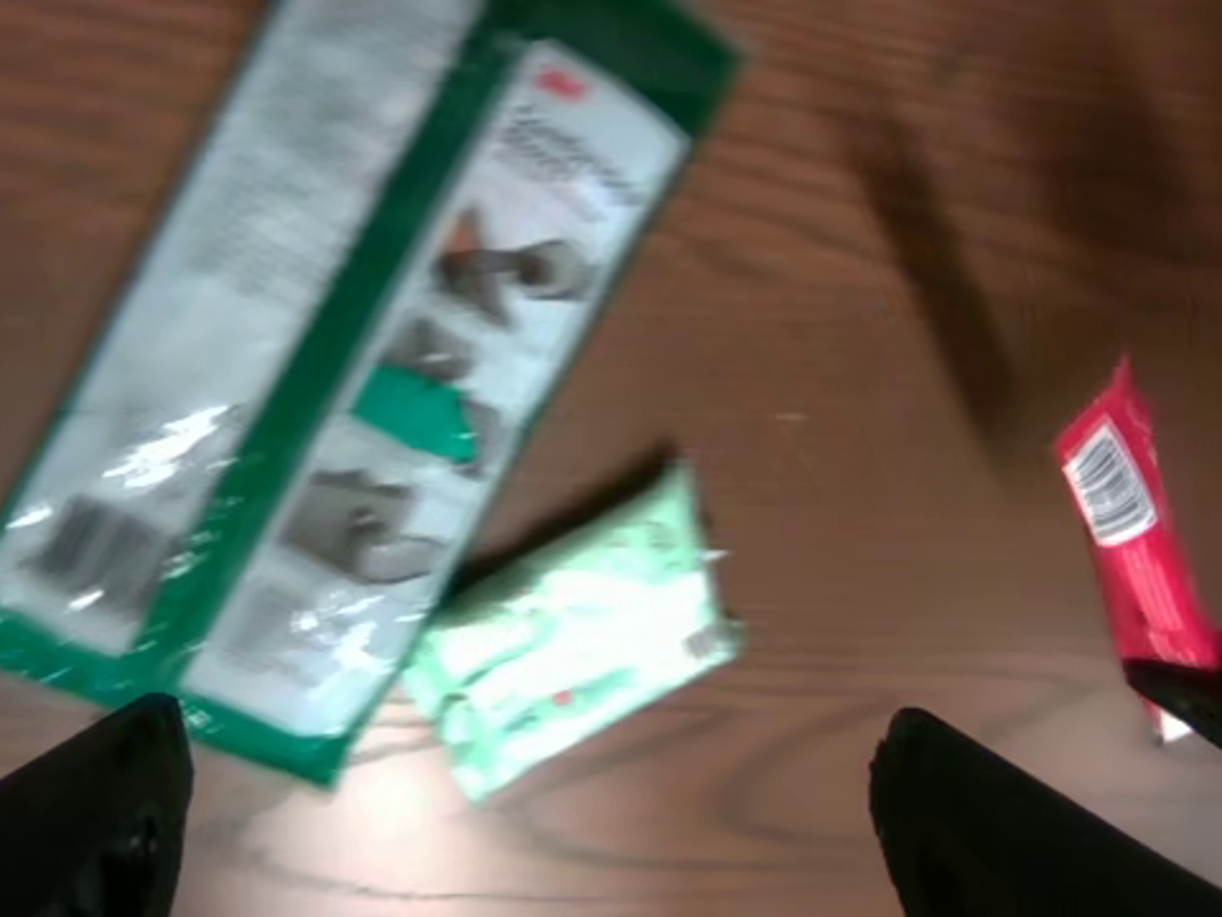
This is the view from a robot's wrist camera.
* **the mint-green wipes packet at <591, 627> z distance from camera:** 30.0 cm
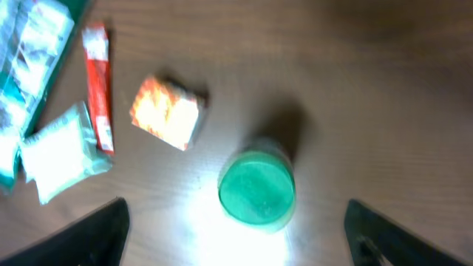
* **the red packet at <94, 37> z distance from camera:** 29.4 cm
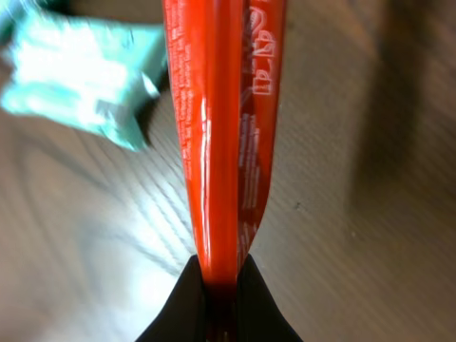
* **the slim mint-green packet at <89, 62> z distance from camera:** 19.8 cm
